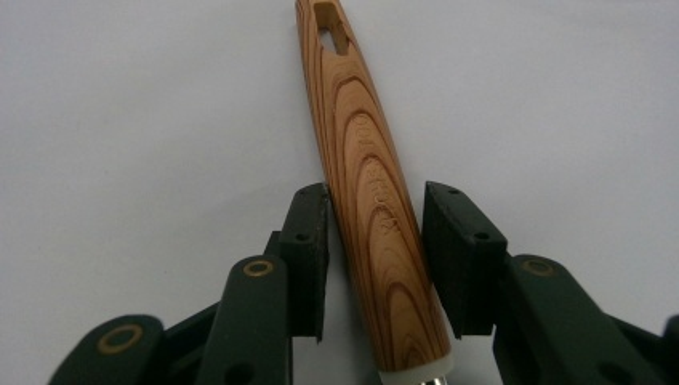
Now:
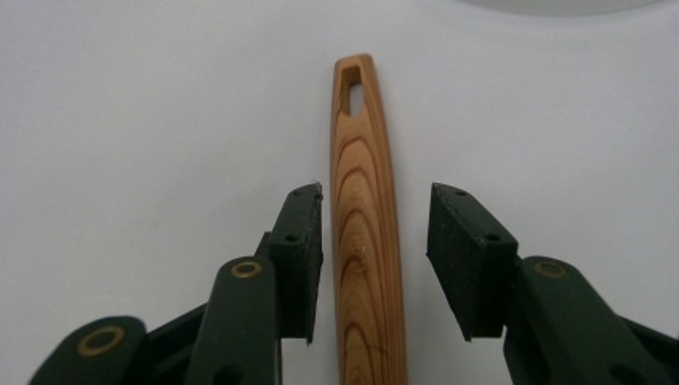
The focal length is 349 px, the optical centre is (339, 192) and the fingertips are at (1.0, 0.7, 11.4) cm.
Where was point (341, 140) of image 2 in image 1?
[332, 84]
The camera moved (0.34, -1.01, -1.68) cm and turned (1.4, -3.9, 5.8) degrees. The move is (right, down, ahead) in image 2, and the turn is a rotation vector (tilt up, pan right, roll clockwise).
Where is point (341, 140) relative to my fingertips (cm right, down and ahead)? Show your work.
Match in image 1: (332, 84)
Lens distortion: small
With the camera's turn undone = (332, 84) rotated by (-1.4, 3.9, -5.8) degrees = (345, 93)
Parallax in y = 93 - 140 = -47 px
Pixels from centre = 93 - 192 = -99 px
Depth = (focal length × move down - pixels from centre × move ahead) / parallax = (349 × (-1.01) - (-99) × (-1.68)) / (-47) = (-352.49 - 166.32) / (-47) = -518.81 / (-47) = 11.0 cm
Right of the camera = (x - centre x) × depth / focal length = (341 - 339) × 11.0 / 349 = 0.1 cm
Down from the camera = (y - centre y) × depth / focal length = (140 - 192) × 11.0 / 349 = -1.6 cm
From the fingertips = (right, down, depth) - fingertips = (0.1, -1.6, 11.0) - (1.0, 0.7, 11.4) = (-0.9, -2.3, -0.4) cm
Between the fingers? no
